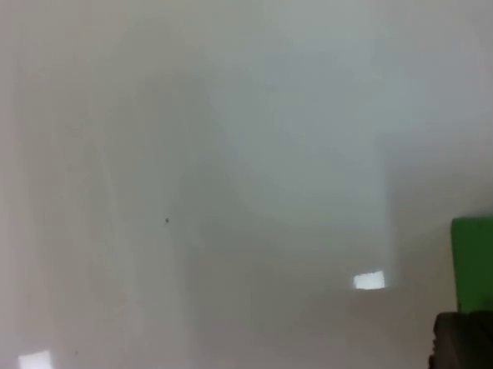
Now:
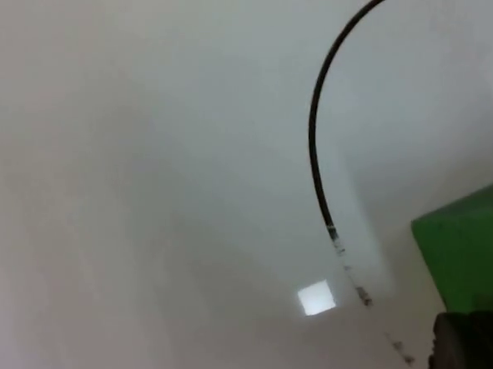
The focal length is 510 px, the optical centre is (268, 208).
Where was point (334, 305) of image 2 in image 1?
out of view
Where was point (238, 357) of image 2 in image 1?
out of view
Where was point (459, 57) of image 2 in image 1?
out of view
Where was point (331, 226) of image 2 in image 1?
out of view
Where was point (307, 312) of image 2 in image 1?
out of view
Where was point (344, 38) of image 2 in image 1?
out of view
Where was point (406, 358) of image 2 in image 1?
out of view
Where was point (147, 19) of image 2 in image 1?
out of view
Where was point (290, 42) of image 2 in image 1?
out of view
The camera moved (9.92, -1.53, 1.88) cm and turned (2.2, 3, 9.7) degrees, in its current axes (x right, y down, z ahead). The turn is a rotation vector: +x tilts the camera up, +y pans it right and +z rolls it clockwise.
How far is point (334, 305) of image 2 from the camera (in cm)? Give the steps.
Match in image 1: out of view, so can't triangulate
Depth by eye: about 14.1 cm
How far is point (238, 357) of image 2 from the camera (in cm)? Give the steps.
Match in image 1: out of view, so can't triangulate
Depth by eye: about 13.5 cm
